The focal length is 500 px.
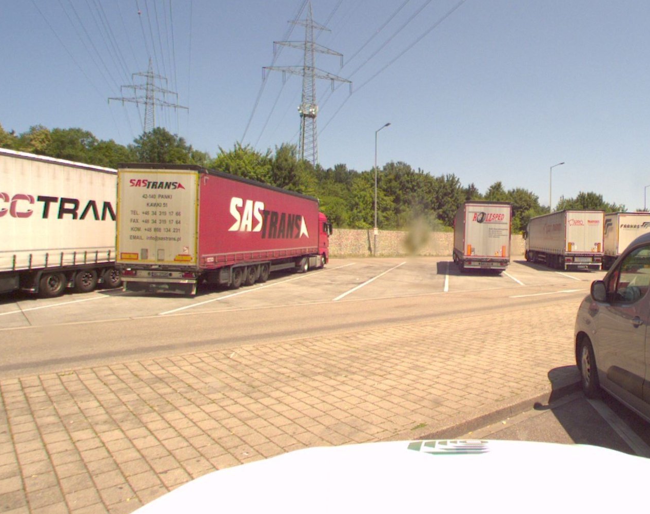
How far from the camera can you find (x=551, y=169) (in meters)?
62.9

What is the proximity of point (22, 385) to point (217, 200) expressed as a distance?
1203cm

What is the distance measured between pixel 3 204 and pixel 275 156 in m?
35.4

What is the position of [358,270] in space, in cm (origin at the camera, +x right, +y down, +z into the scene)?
(222, 77, 2951)

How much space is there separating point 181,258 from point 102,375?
10.5 m

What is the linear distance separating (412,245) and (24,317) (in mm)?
41583

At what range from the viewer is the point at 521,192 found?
224 ft

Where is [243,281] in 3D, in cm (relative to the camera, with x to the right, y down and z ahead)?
(-277, 88, 1990)

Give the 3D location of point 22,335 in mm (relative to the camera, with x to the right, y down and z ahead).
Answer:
(-5376, 1427, 10879)

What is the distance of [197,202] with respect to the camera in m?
16.2

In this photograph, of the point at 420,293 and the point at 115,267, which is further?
the point at 115,267

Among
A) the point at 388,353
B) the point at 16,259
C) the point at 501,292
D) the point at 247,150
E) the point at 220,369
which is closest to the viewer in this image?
the point at 220,369

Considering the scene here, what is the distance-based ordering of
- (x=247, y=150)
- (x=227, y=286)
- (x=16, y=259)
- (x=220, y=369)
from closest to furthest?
(x=220, y=369), (x=16, y=259), (x=227, y=286), (x=247, y=150)

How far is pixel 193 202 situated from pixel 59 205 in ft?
12.6

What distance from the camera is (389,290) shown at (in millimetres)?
18637

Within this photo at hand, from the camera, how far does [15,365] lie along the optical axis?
768cm

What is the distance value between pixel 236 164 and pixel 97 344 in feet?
120

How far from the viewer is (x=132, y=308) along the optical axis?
14788 millimetres

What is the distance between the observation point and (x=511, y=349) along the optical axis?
667cm

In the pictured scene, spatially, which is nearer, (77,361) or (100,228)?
(77,361)

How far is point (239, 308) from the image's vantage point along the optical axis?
47.6 ft

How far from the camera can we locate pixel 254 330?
9921mm

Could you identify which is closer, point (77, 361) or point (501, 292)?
point (77, 361)
